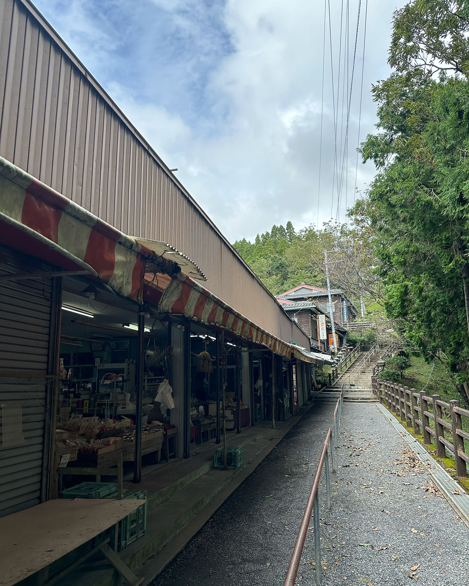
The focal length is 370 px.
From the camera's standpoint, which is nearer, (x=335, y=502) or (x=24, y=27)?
(x=24, y=27)

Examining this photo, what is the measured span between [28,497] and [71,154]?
386cm

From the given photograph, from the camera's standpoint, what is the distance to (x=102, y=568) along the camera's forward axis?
11.8 ft

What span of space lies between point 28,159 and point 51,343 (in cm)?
201

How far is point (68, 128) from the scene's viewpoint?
4.53m

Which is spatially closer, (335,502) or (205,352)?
(335,502)

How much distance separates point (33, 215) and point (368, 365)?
36960mm

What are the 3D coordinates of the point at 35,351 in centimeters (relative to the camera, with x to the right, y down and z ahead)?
(-218, 64, 409)

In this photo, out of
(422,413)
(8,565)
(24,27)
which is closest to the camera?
(8,565)

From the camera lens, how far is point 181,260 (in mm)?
3984

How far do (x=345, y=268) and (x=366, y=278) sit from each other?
2.16 m

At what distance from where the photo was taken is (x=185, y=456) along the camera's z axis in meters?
8.03

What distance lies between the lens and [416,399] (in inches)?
449

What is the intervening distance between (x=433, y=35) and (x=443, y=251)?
22.9 ft

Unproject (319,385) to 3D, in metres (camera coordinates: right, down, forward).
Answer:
(6.94, 7.54, 30.47)

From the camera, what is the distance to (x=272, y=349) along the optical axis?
33.7 feet

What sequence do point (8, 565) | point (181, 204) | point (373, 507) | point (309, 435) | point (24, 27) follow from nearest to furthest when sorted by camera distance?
point (8, 565) < point (24, 27) < point (373, 507) < point (181, 204) < point (309, 435)

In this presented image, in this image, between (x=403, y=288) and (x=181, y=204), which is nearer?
(x=181, y=204)

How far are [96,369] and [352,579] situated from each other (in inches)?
370

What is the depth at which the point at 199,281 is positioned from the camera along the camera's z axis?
28.1 ft

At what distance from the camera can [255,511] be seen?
574 centimetres

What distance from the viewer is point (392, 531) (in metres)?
4.83

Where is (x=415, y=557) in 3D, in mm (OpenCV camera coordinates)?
(2000, 2923, 4121)
